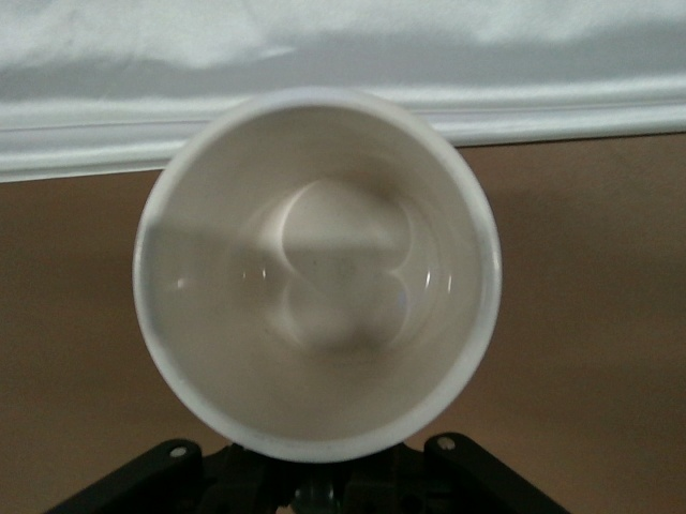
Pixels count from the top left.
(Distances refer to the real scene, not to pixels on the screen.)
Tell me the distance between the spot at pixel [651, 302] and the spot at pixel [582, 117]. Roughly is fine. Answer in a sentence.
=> The vector from the spot at pixel [651, 302] to the spot at pixel [582, 117] has a length of 11cm.
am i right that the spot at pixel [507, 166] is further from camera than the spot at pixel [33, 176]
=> No
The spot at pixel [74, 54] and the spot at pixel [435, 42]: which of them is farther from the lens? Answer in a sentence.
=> Measured from the camera, the farther of the spot at pixel [74, 54] and the spot at pixel [435, 42] is the spot at pixel [74, 54].
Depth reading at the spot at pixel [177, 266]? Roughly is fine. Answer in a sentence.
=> Seen from the camera, the spot at pixel [177, 266] lies at a depth of 12cm.
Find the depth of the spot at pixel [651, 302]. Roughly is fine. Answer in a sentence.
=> The distance from the camera to the spot at pixel [651, 302] is 22cm.
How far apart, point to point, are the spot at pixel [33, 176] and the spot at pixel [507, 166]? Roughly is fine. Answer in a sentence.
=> The spot at pixel [507, 166] lies at a distance from the spot at pixel [33, 176] of about 29cm.
